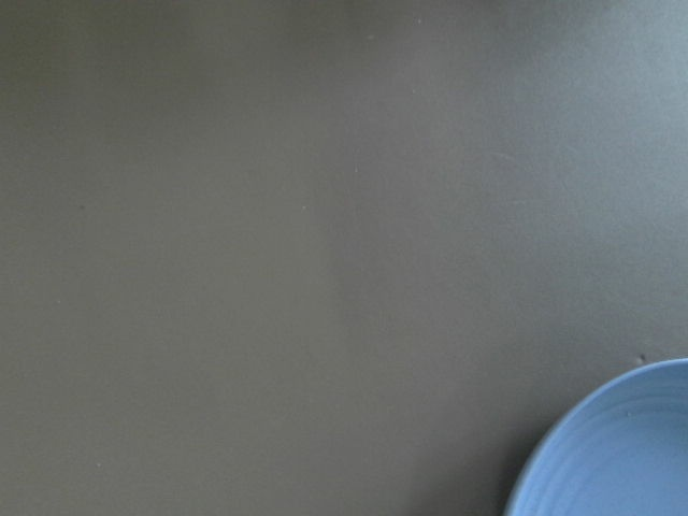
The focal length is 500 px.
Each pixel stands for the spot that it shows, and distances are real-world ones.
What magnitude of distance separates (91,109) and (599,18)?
0.976ft

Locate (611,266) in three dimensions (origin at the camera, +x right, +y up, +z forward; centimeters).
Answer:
(15.0, -0.3, 28.1)

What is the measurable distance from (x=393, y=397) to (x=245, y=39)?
0.670 ft

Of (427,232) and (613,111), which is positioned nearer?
(427,232)

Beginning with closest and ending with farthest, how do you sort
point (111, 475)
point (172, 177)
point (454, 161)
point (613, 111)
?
point (111, 475)
point (172, 177)
point (454, 161)
point (613, 111)

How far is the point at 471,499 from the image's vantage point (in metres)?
0.249

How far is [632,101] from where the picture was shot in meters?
0.300

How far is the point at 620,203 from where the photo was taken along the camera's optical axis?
28.8 cm

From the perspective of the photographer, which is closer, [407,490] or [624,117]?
[407,490]

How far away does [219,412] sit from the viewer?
23.8 centimetres

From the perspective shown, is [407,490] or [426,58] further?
[426,58]

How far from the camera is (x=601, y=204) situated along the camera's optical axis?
11.25 inches

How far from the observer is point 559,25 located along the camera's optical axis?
0.300 m

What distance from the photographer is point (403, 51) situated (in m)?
0.282

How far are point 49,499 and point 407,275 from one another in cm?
19.6

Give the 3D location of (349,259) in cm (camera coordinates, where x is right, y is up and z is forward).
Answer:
(0.3, 0.1, 25.9)

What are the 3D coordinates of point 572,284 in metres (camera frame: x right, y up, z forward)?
(0.126, -0.013, 0.276)

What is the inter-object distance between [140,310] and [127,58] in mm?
130

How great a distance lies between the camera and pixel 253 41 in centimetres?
26.9

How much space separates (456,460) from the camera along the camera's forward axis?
0.251m

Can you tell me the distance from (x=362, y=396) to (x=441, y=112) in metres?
0.160

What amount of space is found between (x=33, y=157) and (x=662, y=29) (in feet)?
1.215

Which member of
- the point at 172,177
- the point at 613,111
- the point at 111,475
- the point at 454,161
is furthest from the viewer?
the point at 613,111
